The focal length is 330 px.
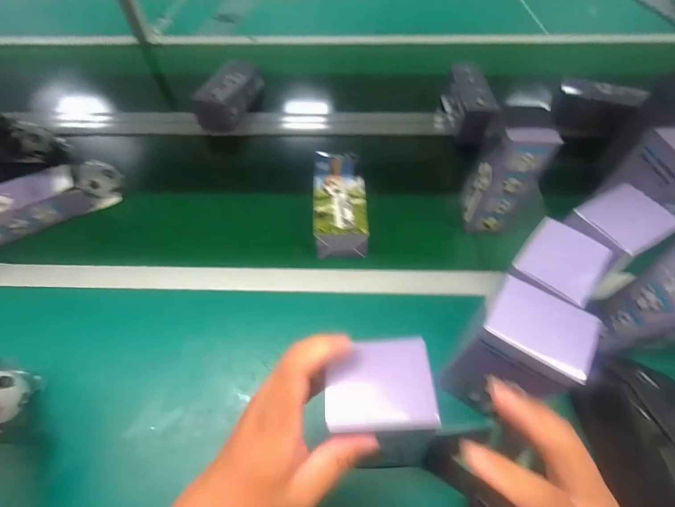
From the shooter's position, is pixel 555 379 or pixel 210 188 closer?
pixel 555 379

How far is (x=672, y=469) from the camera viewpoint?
313 millimetres

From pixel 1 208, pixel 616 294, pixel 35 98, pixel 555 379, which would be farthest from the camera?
pixel 35 98

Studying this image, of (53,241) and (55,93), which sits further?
(55,93)

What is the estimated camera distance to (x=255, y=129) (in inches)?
33.04

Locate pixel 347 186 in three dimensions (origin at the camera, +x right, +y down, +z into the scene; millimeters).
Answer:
(16, -113, 565)

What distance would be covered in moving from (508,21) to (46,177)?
1.52 metres

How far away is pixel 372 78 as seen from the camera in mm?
949

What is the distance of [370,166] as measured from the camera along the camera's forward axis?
3.061ft

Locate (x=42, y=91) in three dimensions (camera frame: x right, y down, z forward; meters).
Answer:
(-1.607, -0.883, 1.819)

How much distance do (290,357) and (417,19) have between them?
160.9cm

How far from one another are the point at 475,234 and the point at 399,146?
42.1cm

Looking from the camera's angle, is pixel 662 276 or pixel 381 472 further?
pixel 381 472

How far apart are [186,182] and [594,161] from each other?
964 mm

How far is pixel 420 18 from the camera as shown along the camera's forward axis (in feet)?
4.57

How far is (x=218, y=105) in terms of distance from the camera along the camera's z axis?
2.296ft

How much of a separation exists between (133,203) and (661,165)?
0.97 metres

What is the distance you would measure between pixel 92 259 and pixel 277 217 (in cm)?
44.9

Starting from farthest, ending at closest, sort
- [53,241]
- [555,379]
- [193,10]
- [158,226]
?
[193,10], [158,226], [53,241], [555,379]

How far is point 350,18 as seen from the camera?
143.7 centimetres

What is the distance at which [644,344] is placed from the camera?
0.40m

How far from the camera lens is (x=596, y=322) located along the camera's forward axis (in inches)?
11.01

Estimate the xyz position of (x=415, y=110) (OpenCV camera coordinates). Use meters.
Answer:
(0.206, -0.378, 0.880)
